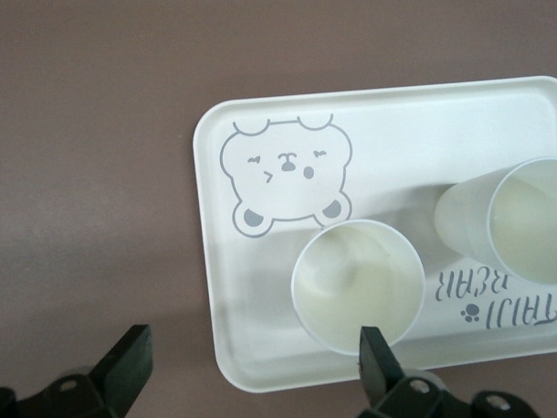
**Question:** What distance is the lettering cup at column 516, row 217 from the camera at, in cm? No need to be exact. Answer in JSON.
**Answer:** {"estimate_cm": 27}

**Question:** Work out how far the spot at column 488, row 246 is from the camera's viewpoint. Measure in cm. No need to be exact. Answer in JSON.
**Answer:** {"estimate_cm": 21}

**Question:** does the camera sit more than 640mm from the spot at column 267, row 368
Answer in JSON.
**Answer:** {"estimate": false}

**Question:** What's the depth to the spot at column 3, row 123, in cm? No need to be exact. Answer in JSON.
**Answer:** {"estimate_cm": 27}

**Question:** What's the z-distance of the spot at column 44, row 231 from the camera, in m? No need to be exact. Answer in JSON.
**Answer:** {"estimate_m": 0.27}

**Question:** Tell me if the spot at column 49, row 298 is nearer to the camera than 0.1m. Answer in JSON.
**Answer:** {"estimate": false}

